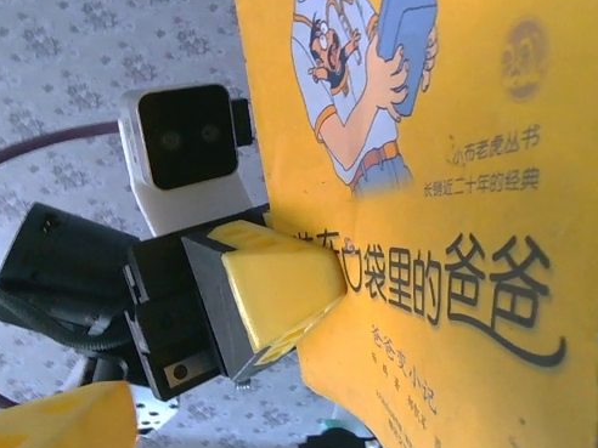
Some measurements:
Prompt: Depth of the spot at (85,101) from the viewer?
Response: The camera is 69.5 cm from the spot at (85,101).

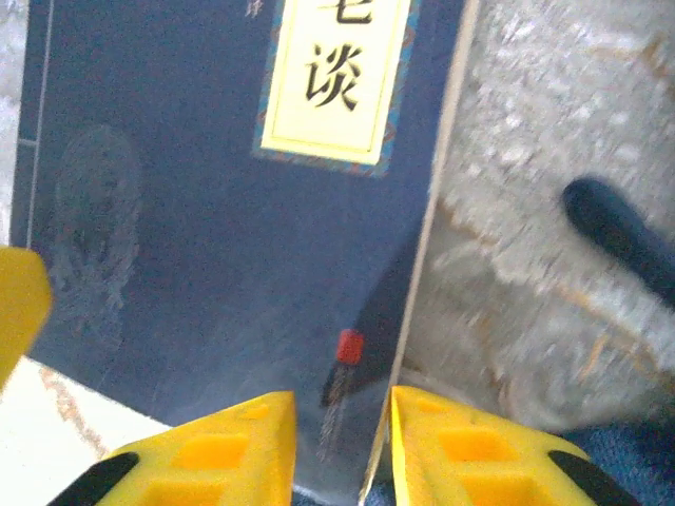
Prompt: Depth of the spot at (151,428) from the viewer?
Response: The camera is 13.1 cm from the spot at (151,428).

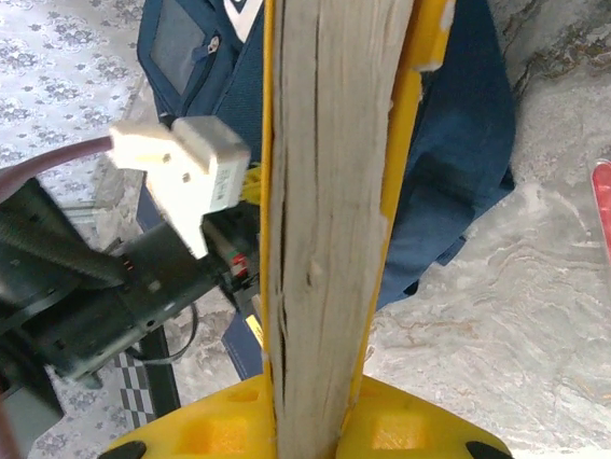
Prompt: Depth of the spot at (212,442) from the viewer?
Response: The camera is 7.2 cm from the spot at (212,442).

